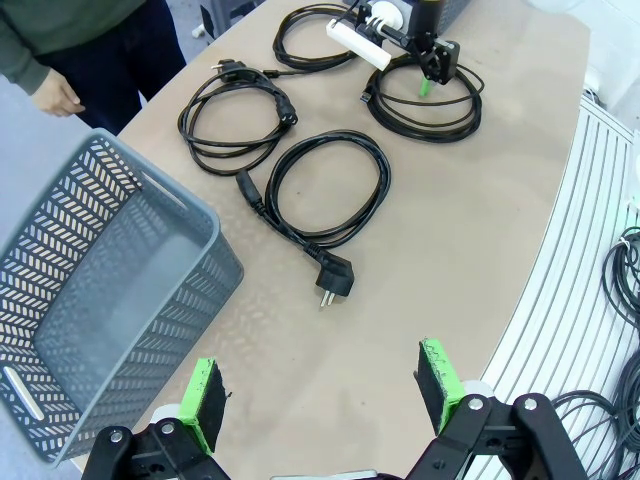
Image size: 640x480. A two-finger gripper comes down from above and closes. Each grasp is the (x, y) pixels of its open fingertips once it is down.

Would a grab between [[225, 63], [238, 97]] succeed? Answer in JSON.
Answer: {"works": true}

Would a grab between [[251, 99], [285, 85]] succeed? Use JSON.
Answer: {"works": true}

